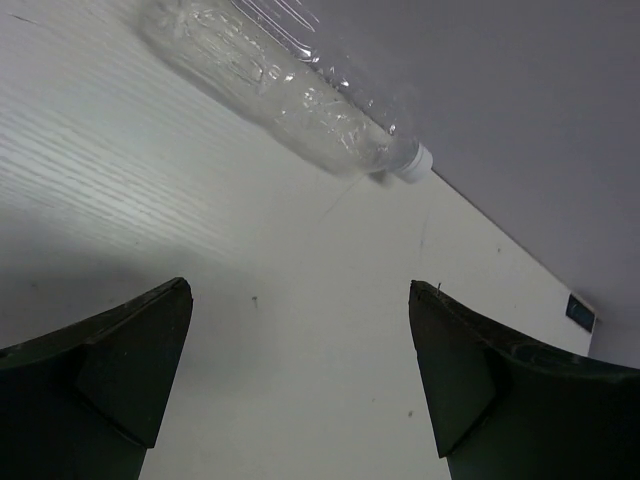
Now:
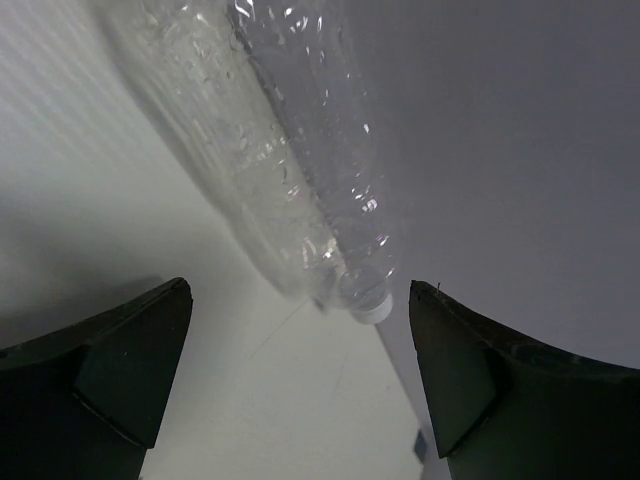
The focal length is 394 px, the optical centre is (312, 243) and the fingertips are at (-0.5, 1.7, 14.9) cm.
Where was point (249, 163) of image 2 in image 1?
[269, 84]
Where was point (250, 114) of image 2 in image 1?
[258, 49]
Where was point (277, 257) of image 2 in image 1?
[318, 147]
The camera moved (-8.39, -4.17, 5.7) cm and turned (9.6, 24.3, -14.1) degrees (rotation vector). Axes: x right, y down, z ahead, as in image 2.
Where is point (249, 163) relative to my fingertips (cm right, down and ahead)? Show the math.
Match in image 1: (269, 84)
Lens distortion: small
Without the rotation = (269, 84) rotated by (-9.6, -24.3, 14.1) degrees = (127, 115)
Shift in x = 127 - 249 = -122 px
Pixels from centre = 127 - 312 = -185 px
Depth = (focal length * move right - pixels from centre * move ahead) / shift = (394 * (-8.39) - (-185) * 5.7) / (-122) = (-3305.66 - (-1054.5)) / (-122) = -2251.16 / (-122) = 18.5 cm
Right of the camera = (x - centre x) * depth / focal length = (249 - 312) * 18.5 / 394 = -3.0 cm
Down from the camera = (y - centre y) * depth / focal length = (163 - 243) * 18.5 / 394 = -3.8 cm
From the fingertips = (right, down, depth) - fingertips = (-3.0, -3.8, 18.5) - (-0.5, 1.7, 14.9) = (-2.5, -5.5, 3.6) cm
Would closing now pinch that exact spot? no
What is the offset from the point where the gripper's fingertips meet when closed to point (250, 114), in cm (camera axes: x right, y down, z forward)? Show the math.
Match in image 1: (258, 49)
Lens distortion: small
Without the rotation = (258, 49) rotated by (-9.6, -24.3, 14.1) degrees = (126, 77)
Shift in x = 126 - 250 = -124 px
Pixels from centre = 126 - 312 = -186 px
Depth = (focal length * move right - pixels from centre * move ahead) / shift = (394 * (-8.39) - (-186) * 5.7) / (-124) = (-3305.66 - (-1060.2)) / (-124) = -2245.46 / (-124) = 18.1 cm
Right of the camera = (x - centre x) * depth / focal length = (250 - 312) * 18.1 / 394 = -2.8 cm
Down from the camera = (y - centre y) * depth / focal length = (114 - 243) * 18.1 / 394 = -5.9 cm
From the fingertips = (right, down, depth) - fingertips = (-2.8, -5.9, 18.1) - (-0.5, 1.7, 14.9) = (-2.3, -7.6, 3.2) cm
Would closing now pinch that exact spot? no
